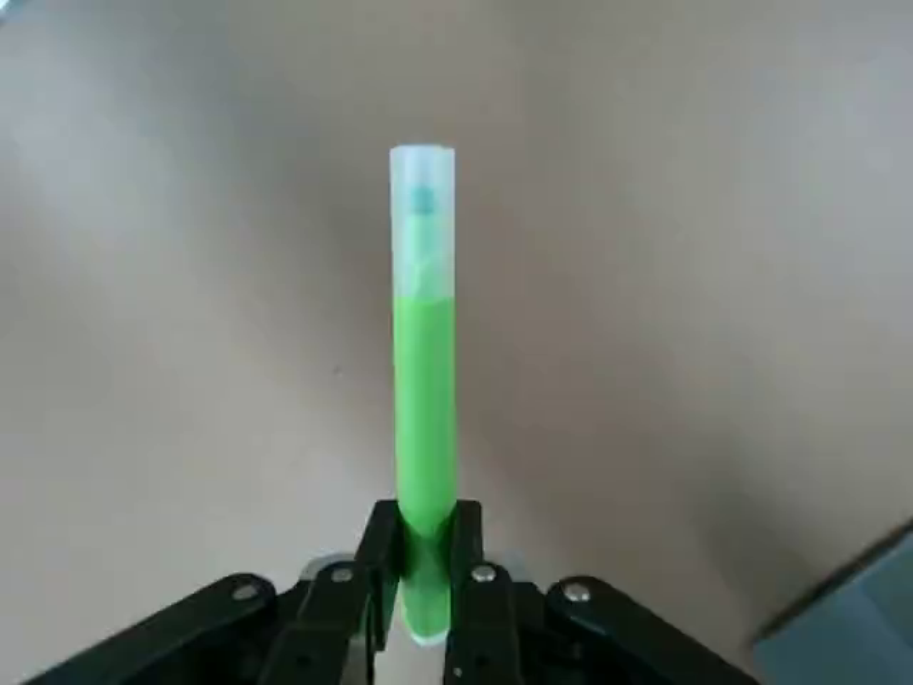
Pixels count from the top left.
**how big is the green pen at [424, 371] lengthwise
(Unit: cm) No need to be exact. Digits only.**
12

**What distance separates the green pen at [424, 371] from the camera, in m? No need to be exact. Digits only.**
0.13

